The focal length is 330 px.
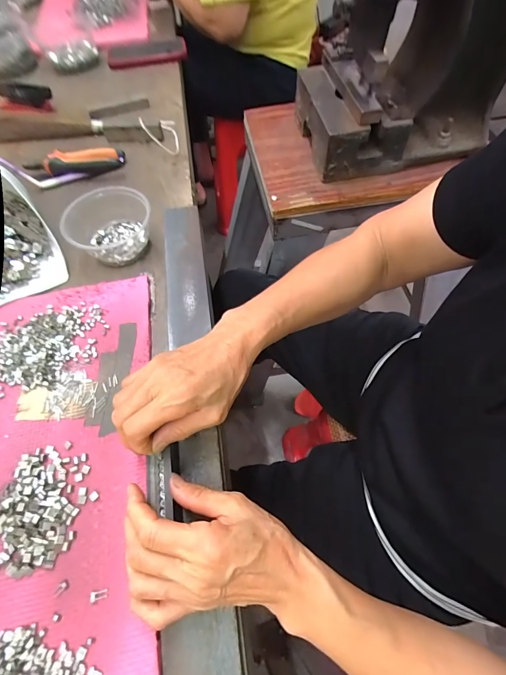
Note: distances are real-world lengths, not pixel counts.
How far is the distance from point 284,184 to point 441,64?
0.922 feet

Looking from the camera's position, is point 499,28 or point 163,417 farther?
point 499,28

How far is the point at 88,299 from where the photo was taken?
39.0 centimetres

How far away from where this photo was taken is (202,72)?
2.943ft

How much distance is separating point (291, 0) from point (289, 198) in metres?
0.66

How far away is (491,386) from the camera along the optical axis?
0.22 m

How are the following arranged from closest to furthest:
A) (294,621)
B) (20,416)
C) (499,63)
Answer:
(294,621)
(20,416)
(499,63)

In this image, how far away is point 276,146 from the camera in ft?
1.95

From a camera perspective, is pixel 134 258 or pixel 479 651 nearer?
pixel 479 651

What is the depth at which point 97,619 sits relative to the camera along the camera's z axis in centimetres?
24.9

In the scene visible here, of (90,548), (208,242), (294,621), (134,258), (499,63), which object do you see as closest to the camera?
(294,621)

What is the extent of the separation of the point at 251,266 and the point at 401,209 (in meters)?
0.76

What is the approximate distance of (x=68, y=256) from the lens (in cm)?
43.1

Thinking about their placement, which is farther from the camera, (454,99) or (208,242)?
(208,242)

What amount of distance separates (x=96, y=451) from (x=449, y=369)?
1.058 ft

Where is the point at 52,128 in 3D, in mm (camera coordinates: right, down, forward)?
(-342, -356, 559)

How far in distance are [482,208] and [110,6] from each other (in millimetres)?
1096

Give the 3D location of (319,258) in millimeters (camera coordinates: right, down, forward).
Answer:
(71, -84, 347)

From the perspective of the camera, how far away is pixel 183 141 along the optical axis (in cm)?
55.8

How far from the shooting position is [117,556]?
268 millimetres

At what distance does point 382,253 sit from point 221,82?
909mm

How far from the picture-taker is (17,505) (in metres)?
0.28

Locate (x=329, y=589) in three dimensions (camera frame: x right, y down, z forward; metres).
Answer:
(0.055, 0.182, 0.236)
